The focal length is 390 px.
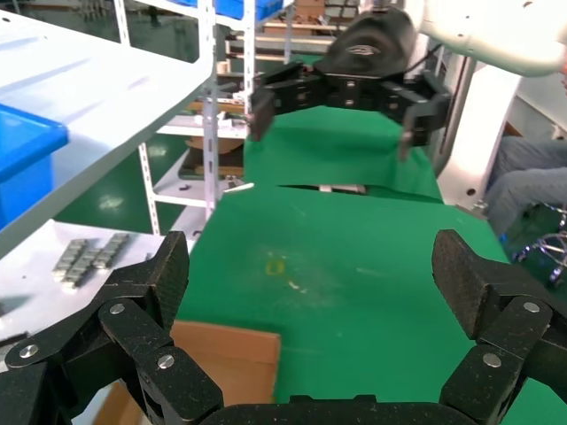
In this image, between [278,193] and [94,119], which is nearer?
[94,119]

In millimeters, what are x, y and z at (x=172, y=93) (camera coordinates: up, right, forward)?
(187, -175, 606)

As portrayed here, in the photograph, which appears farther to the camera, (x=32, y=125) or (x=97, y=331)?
(x=32, y=125)

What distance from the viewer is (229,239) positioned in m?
0.767

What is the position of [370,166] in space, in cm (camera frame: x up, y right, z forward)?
(17.0, 32.1, 142.1)

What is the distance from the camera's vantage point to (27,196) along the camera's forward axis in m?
0.322

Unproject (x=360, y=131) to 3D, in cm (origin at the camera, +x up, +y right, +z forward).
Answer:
(28.4, 26.9, 135.5)

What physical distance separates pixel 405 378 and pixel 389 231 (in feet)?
1.139

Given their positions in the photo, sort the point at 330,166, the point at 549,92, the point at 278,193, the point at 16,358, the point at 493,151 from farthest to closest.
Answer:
the point at 549,92 > the point at 493,151 > the point at 330,166 > the point at 278,193 > the point at 16,358

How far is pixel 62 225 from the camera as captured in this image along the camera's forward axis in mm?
983

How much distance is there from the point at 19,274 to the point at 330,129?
100.3cm

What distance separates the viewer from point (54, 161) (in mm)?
391

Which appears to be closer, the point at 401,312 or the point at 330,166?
the point at 401,312

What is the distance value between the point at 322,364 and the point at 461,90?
164.2 centimetres

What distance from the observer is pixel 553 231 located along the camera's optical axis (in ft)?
7.831

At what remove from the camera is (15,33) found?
622 millimetres

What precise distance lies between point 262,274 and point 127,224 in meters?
1.667

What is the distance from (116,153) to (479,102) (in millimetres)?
1744

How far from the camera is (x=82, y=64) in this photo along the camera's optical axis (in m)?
0.602

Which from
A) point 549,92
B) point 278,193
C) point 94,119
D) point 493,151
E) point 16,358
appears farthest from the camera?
point 549,92

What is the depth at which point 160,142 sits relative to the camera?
295.0 centimetres

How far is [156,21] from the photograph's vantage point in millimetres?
4820

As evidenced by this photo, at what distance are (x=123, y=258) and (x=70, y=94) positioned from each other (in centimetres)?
46.3
